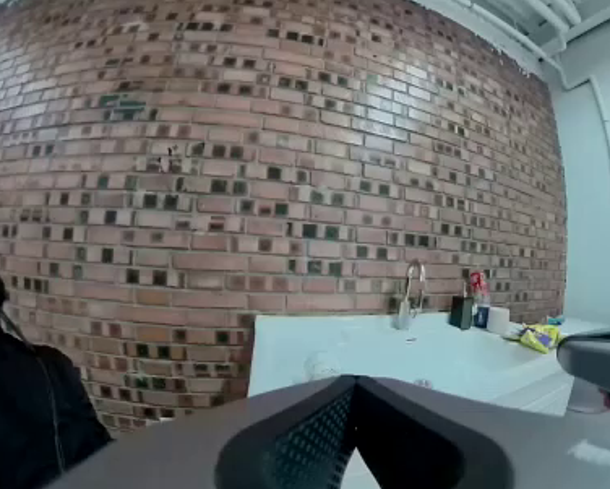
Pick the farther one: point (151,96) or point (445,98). Point (445,98)
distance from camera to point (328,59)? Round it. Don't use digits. Eighty-six centimetres
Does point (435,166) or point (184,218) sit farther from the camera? Point (435,166)
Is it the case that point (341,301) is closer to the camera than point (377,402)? No
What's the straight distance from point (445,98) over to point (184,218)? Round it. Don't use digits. One hundred twenty-two centimetres
